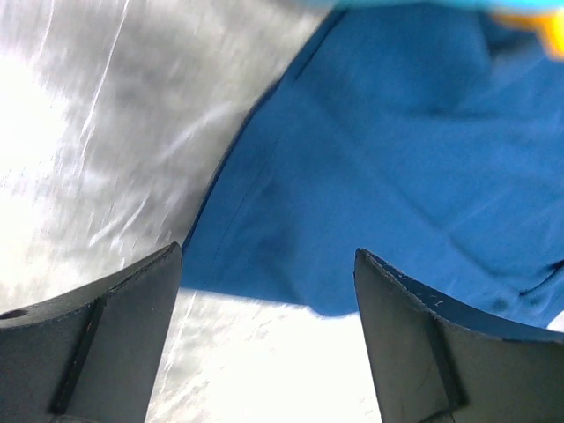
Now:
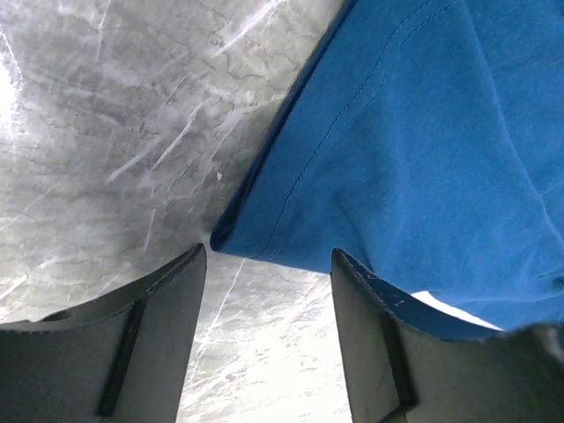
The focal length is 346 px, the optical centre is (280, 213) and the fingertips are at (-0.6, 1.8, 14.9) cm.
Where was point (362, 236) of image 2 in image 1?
[285, 274]
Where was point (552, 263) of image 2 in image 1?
[475, 287]
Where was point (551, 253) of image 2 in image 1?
[470, 279]
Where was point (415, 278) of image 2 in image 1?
[336, 302]
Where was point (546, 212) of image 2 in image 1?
[454, 246]
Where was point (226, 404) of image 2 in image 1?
[196, 413]
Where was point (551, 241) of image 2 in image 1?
[466, 270]
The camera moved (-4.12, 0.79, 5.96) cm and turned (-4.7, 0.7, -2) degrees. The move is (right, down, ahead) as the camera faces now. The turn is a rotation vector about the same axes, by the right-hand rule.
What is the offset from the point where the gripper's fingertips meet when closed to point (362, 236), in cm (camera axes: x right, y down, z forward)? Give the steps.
In image 1: (285, 274)
Lens distortion: small
Corrected for the turn = (285, 274) rotated by (4.7, -0.7, 2) degrees = (279, 245)
Disparity in x = 279 - 362 = -83 px
Pixels from centre = 279 - 280 = -1 px
Depth = (focal length * move right - pixels from centre * move ahead) / disparity = (346 * (-4.12) - (-1) * 5.96) / (-83) = (-1425.52 - (-5.96)) / (-83) = -1419.56 / (-83) = 17.1 cm
Right of the camera = (x - centre x) * depth / focal length = (362 - 280) * 17.1 / 346 = 4.1 cm
Down from the camera = (y - centre y) * depth / focal length = (236 - 213) * 17.1 / 346 = 1.1 cm
From the fingertips = (right, down, depth) - fingertips = (4.1, 1.1, 17.1) - (-0.6, 1.8, 14.9) = (4.7, -0.7, 2.2) cm
Would closing now pinch that exact spot? no
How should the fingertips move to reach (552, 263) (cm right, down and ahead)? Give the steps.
In image 1: (475, 287)
Lens distortion: small
Corrected for the turn = (475, 287) rotated by (4.7, -0.7, 2) degrees = (465, 264)
Disparity in x = 465 - 552 = -87 px
Pixels from centre = 465 - 280 = 185 px
Depth = (focal length * move right - pixels from centre * move ahead) / disparity = (346 * (-4.12) - 185 * 5.96) / (-87) = (-1425.52 - 1102.6) / (-87) = -2528.12 / (-87) = 29.1 cm
Right of the camera: about 23.2 cm
Down from the camera: about 4.3 cm
From the fingertips = (right, down, depth) - fingertips = (23.2, 4.3, 29.1) - (-0.6, 1.8, 14.9) = (23.8, 2.5, 14.2) cm
Would closing now pinch that exact spot? no
